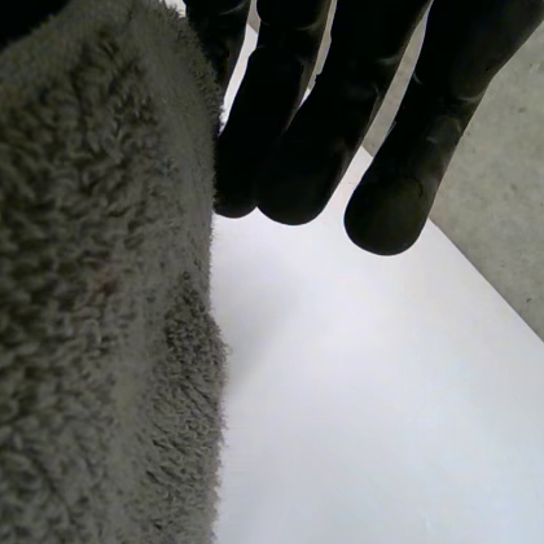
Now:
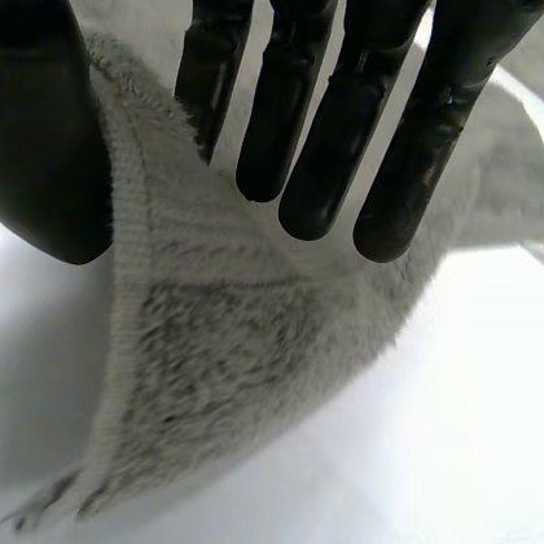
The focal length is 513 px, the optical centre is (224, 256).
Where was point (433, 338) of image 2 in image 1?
[252, 537]
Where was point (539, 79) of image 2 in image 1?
hidden
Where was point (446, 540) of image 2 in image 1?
out of view
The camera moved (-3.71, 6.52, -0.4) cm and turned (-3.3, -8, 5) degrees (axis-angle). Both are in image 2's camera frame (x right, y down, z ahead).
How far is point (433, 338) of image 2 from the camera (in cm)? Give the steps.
Same point in image 1: (252, 537)
Lens distortion: small
With the camera's turn undone = (252, 537) rotated by (3.3, 8, -5) degrees = (346, 498)
Parallax in y = 498 − 338 = 160 px
Pixels from centre = 498 − 256 = 242 px
Depth = (focal length × move down − pixels from centre × move ahead) ÷ parallax = (513 × 6.52 − 242 × (-0.4)) ÷ 160 = (3344.76 − (-96.8)) ÷ 160 = 3441.56 ÷ 160 = 21.5 cm
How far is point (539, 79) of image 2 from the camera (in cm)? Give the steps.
Same point in image 1: hidden, so can't triangulate
Estimated depth ≈ 53.6 cm
